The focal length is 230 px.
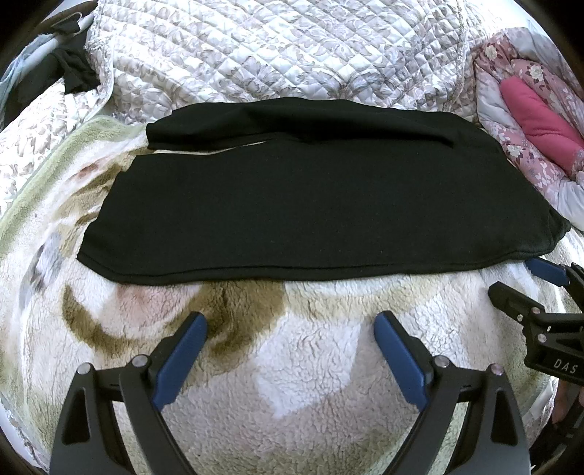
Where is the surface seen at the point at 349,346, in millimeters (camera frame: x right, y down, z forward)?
(30, 47, 100)

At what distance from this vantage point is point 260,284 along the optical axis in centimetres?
12.2

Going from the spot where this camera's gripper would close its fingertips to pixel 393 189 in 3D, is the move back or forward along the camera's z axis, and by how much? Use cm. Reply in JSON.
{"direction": "forward", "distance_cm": 3.5}

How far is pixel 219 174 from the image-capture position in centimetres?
18.9

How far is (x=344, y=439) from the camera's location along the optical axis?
0.071 metres

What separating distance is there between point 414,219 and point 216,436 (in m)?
0.180

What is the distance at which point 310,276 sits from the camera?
0.122 m

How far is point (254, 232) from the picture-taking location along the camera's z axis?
14.2 centimetres

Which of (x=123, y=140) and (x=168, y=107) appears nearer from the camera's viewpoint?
(x=123, y=140)

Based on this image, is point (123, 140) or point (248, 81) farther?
point (248, 81)

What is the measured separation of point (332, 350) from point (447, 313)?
0.241ft

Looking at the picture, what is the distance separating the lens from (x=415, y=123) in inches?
8.78

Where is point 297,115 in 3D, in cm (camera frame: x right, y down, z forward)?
(1.0, -15.2, 21.9)

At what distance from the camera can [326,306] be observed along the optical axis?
114mm

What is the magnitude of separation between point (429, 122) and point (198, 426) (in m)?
0.435

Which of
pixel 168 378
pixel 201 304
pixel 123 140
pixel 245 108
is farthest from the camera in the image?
pixel 123 140

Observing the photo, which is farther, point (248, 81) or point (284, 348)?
point (248, 81)

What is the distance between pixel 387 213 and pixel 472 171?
0.545 ft

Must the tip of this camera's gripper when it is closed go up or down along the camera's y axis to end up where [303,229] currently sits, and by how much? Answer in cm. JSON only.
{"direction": "up", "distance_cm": 4.8}

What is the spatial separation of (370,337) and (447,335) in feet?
0.159

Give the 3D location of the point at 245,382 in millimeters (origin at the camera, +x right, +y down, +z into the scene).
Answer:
(-20, 60, 89)

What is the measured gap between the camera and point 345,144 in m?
0.222

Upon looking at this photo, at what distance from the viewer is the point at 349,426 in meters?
0.075

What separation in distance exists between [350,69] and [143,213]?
15.90 inches

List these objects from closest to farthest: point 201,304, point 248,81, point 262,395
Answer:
point 262,395 < point 201,304 < point 248,81

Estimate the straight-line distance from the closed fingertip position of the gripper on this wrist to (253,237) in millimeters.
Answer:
49

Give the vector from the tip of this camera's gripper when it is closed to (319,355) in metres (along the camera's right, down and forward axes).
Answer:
(0.015, 0.015, -0.033)
